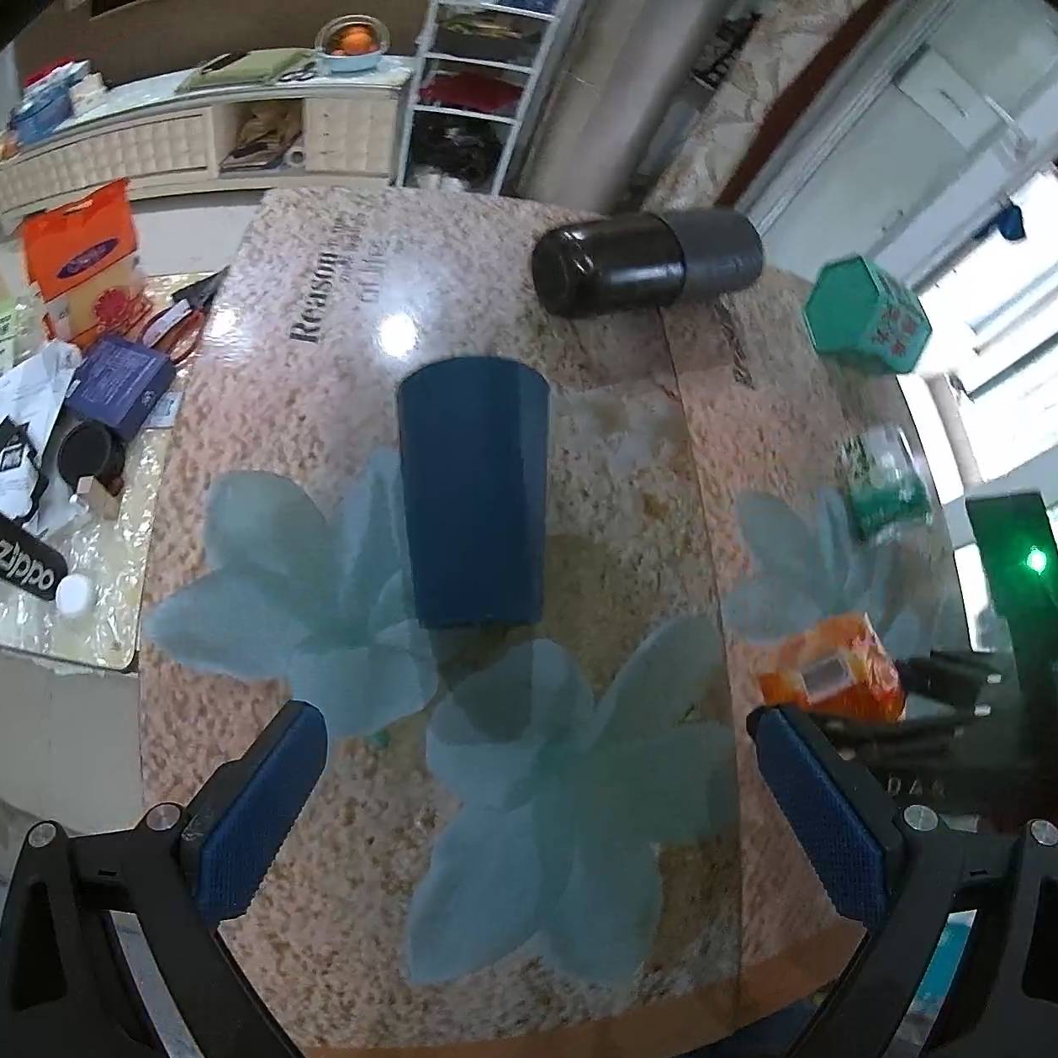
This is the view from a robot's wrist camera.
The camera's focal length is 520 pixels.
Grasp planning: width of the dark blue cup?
6.1 centimeters
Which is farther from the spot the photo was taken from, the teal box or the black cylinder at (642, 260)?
the teal box
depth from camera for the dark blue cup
21.0 centimeters
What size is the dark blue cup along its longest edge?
11.4 centimeters
